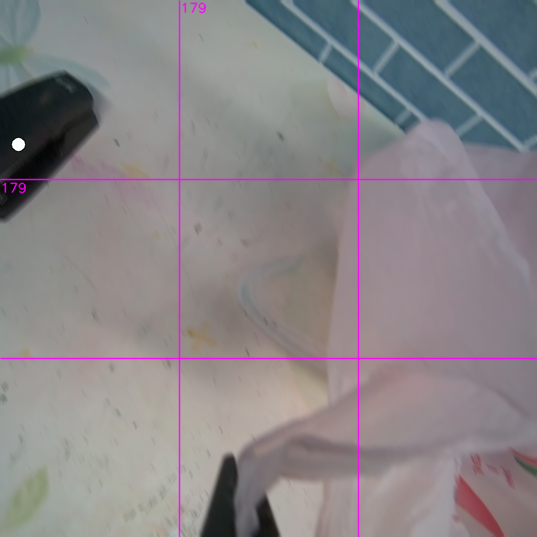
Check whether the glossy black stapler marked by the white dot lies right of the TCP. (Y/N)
N
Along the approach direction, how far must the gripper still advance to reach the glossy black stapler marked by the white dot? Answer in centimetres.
about 14.1 centimeters
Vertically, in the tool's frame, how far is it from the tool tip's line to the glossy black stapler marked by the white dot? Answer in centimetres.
up: 8.2 centimeters
